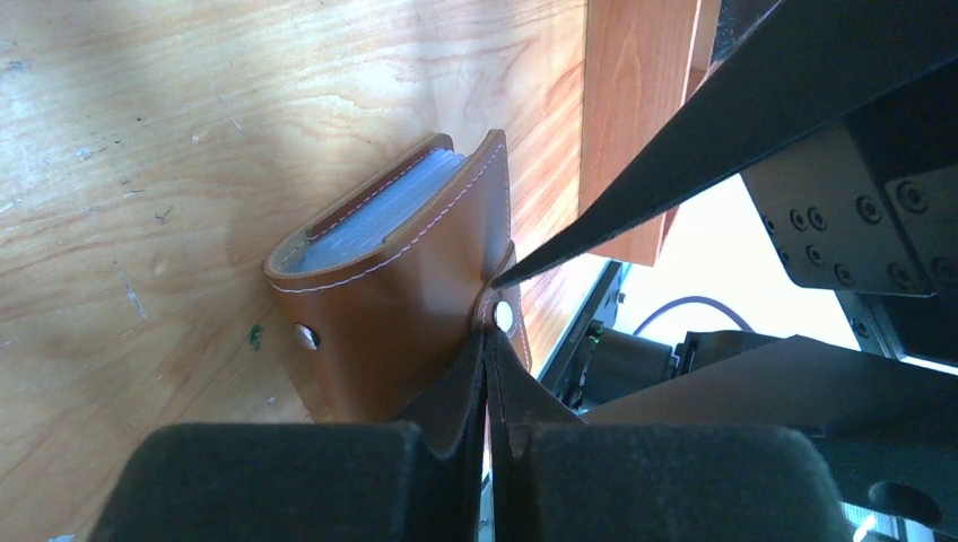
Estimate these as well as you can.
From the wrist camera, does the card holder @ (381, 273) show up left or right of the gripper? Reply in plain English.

Relative to the gripper, the card holder @ (381, 273) is on the left.

